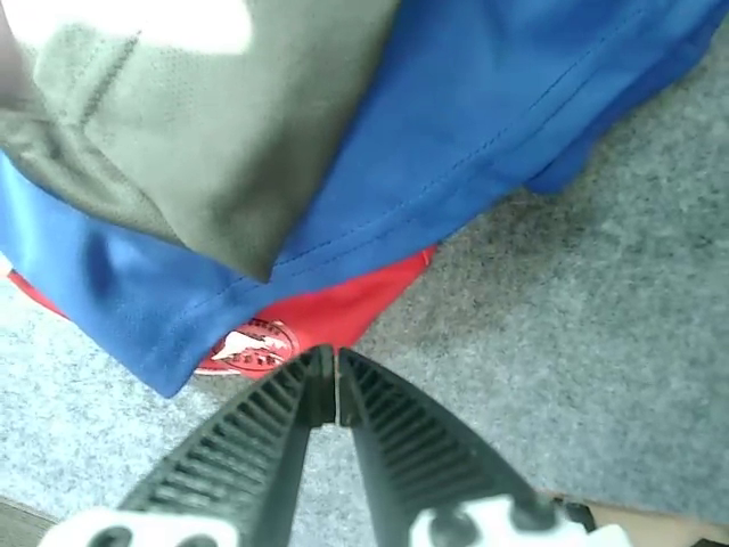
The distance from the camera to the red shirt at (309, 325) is 20 centimetres.
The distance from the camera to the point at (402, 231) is 15 centimetres.
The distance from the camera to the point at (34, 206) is 16 centimetres.
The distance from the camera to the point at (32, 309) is 26 centimetres.
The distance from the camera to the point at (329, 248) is 16 centimetres.
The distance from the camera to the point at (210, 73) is 12 centimetres.
